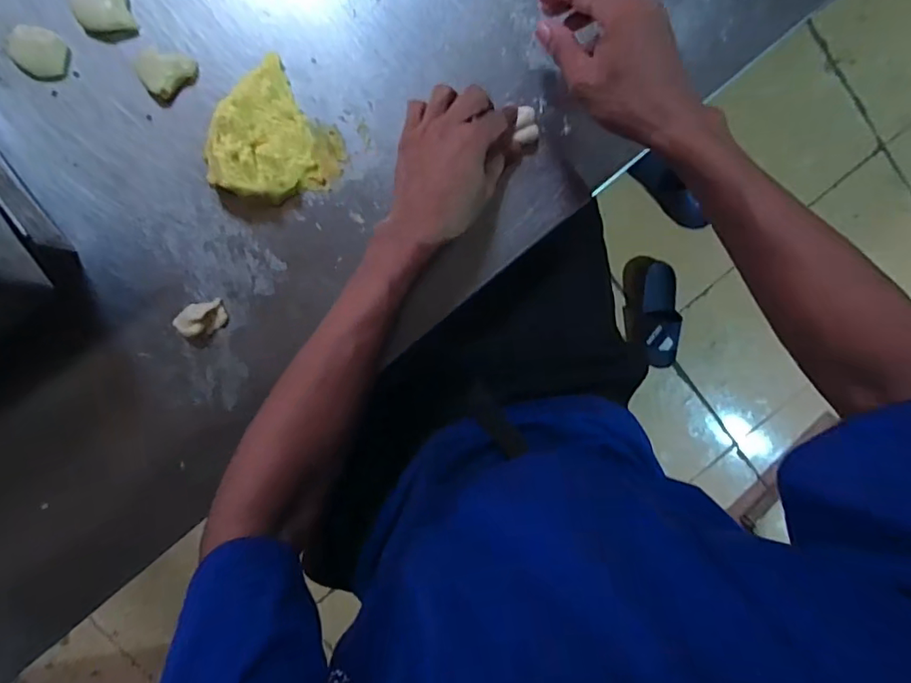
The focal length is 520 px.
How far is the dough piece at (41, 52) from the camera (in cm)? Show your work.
Edge pixels: (6, 51), (69, 51)
Real span ≈ 5.3 cm
Span in the image = 69 − 6 = 63 px
Depth = focal length × real span ÷ span in the image = 520 × 5.3 ÷ 63 = 43.7 cm
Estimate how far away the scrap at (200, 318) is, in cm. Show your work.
Edge pixels: (172, 325), (227, 313)
Real span ≈ 5.0 cm
Span in the image = √((227 − 172)² + (325 − 313)²) = 56 px
Depth = focal length × real span ÷ span in the image = 520 × 5.0 ÷ 56 = 46.4 cm
